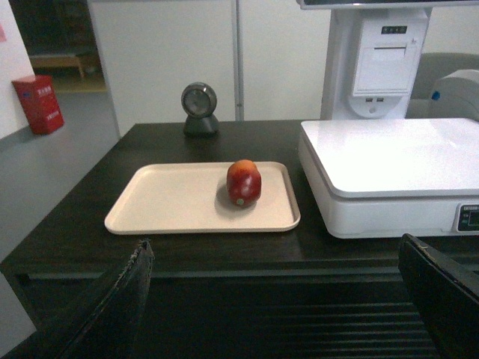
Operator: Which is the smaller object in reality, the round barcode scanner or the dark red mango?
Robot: the dark red mango
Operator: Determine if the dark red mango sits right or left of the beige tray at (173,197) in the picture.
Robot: right
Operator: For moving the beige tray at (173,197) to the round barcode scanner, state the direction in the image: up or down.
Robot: up
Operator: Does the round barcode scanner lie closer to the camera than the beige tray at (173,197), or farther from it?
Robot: farther
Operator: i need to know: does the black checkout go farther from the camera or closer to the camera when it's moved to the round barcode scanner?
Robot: farther
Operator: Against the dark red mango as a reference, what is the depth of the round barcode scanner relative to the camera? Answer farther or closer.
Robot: farther
